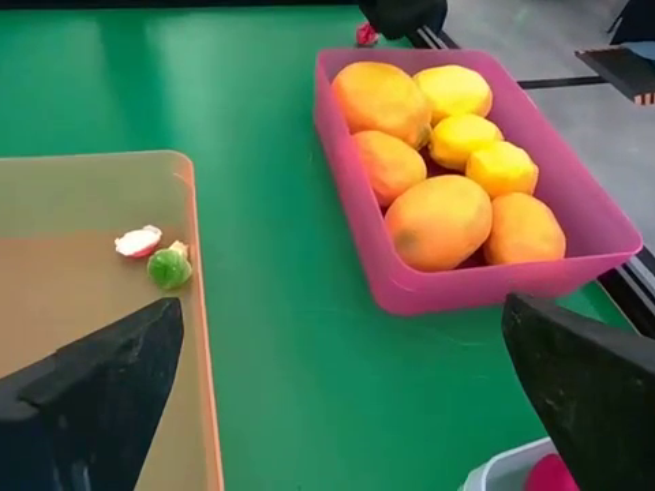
Prompt: Down or up — which way should the gripper shift in the frame to approach the yellow lemon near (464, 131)?
Response: Up

Prompt: Looking at this image, if the gripper moves 20 cm forward, will the fingertips stop short of the pink tray near (412, 292)?
Response: No

Prompt: To be horizontally centred in the wrist-camera photo, does the yellow lemon need to move right or left?
Response: Left

Prompt: Which horizontal side of the robot's hand does the pink tray near (412, 292) occupy in the photo?
Response: Right

